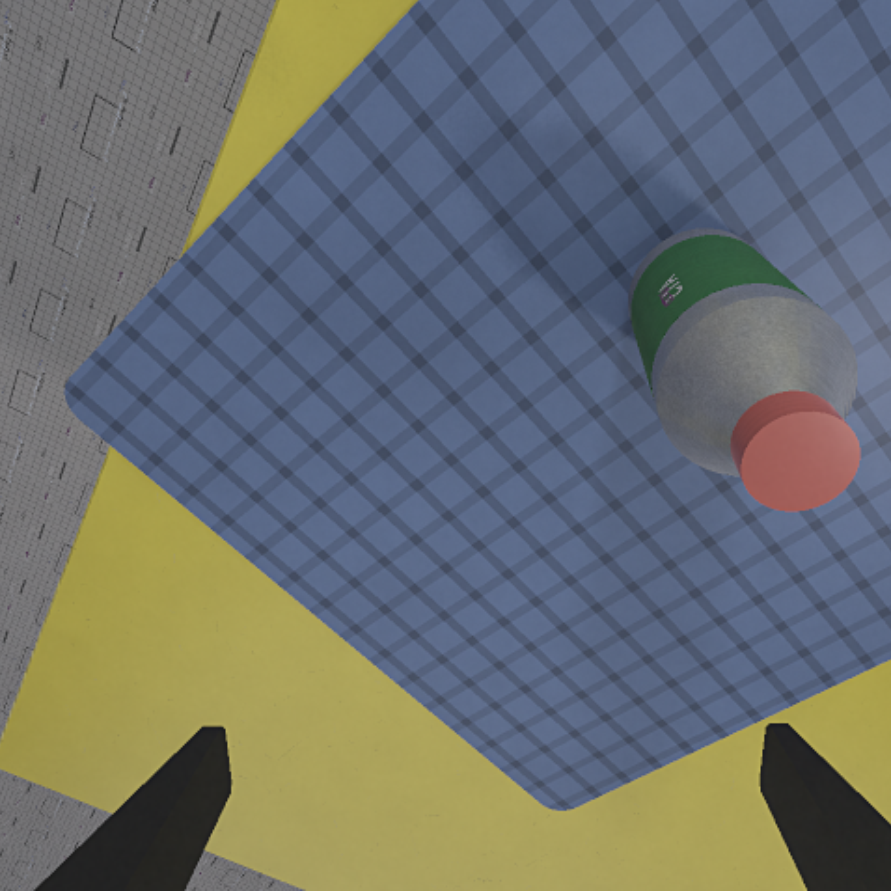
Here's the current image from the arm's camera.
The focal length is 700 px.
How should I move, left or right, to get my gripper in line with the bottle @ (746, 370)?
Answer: My answer: right.
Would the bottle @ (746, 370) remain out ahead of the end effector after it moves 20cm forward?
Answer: no
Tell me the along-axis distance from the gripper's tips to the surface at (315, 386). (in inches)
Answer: Something like 10.0in.
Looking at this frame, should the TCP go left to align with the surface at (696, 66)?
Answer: no
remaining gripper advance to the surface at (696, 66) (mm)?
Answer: I'd say 210mm.
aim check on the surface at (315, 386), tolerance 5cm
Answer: no
